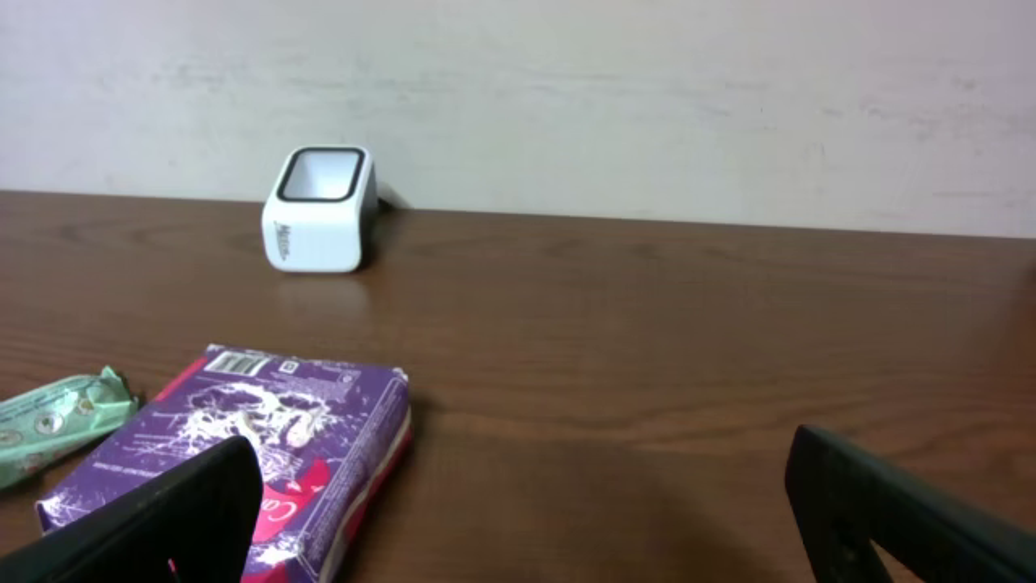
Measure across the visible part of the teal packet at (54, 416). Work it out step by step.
Actual size ≈ 4.2 cm
Opposite edges: (40, 387), (72, 451)
Size in the image = √((72 - 40)² + (451 - 387)²) = 72 px
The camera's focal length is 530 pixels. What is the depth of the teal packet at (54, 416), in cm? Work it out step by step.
Depth = focal length · actual size / size in the image = 530 · 4.2 / 72 = 30.9 cm
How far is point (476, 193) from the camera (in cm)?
60.6
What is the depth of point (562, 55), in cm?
52.4
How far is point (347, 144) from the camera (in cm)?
58.9
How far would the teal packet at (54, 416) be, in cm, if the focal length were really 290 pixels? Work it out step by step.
Depth = focal length · actual size / size in the image = 290 · 4.2 / 72 = 16.9 cm
